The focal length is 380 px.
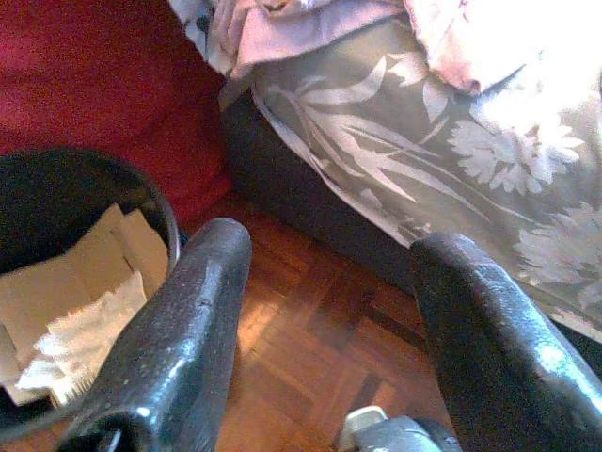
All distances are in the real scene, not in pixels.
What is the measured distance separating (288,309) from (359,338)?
0.424 ft

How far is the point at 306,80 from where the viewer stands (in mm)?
425

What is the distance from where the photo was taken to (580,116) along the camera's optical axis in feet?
1.060

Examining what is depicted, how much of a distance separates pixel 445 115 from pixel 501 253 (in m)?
0.183

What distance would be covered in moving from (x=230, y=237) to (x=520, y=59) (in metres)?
0.343

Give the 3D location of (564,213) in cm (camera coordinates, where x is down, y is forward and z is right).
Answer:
(-1.3, 35.7, 25.2)

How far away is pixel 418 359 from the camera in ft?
2.033

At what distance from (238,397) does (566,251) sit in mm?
478

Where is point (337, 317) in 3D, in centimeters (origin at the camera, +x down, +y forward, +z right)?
(15.5, 64.5, 6.1)

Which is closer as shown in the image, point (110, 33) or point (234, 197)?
point (110, 33)

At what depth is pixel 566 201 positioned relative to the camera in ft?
1.143

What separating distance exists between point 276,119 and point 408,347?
1.387ft

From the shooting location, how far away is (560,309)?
44.0cm

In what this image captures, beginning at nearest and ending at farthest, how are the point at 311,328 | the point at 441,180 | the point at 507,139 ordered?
1. the point at 507,139
2. the point at 441,180
3. the point at 311,328

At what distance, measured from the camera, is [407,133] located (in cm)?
39.5

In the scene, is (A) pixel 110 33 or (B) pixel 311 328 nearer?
(A) pixel 110 33

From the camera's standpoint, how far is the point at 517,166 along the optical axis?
13.85 inches

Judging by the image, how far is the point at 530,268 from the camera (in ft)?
1.395

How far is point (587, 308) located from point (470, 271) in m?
0.453

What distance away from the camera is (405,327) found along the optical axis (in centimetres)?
64.2

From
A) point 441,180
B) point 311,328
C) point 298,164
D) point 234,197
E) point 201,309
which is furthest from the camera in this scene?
point 234,197

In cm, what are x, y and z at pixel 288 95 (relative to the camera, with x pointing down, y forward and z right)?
(-16.2, 46.8, -1.6)
